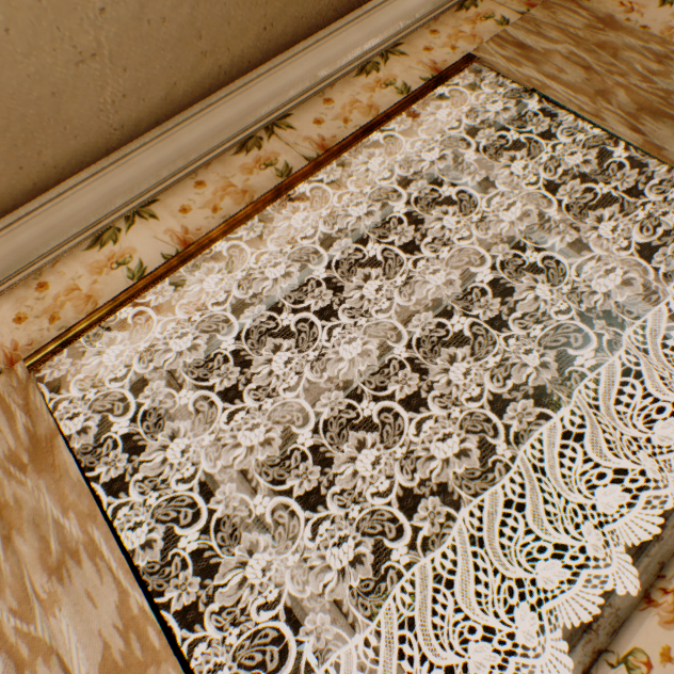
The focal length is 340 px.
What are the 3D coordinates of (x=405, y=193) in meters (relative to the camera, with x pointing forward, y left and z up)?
(1.68, -0.34, 0.71)

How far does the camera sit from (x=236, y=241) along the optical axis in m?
1.50

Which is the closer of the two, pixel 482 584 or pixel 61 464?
pixel 61 464

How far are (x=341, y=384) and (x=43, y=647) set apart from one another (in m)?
1.12

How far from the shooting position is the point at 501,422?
28958 mm

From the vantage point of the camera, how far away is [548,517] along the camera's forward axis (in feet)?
37.7

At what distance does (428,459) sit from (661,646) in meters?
48.6

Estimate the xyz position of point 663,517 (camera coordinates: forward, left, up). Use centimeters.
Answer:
(111, -106, -59)

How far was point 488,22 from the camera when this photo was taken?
197cm

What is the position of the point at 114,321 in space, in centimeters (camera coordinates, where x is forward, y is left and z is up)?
(139, 90, 6)

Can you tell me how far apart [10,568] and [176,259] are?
1.09 metres

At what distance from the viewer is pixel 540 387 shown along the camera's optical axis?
1118 inches

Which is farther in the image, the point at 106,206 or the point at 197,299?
the point at 106,206

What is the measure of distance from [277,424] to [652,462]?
13080 mm

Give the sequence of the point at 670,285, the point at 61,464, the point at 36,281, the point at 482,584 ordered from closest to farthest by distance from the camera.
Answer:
the point at 61,464 → the point at 670,285 → the point at 36,281 → the point at 482,584

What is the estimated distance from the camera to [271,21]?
1.63 metres

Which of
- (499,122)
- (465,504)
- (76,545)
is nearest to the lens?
(76,545)

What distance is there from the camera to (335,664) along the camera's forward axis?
3.38 feet

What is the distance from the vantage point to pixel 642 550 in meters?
1.07

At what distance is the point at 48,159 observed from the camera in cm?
143

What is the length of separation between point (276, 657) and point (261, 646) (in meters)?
9.31

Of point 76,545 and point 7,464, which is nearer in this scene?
point 76,545

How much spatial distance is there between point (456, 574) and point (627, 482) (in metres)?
6.76
